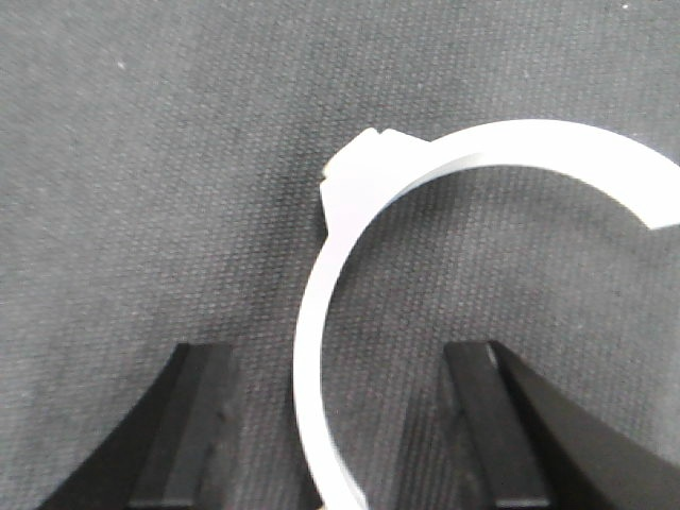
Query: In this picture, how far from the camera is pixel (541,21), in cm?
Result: 15.4 cm
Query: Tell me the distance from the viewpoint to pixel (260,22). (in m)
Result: 0.151 m
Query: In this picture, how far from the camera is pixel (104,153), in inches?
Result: 5.7 in
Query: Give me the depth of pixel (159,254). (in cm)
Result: 14.0 cm
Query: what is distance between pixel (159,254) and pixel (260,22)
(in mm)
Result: 71 mm
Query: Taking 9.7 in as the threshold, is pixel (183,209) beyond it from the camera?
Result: no
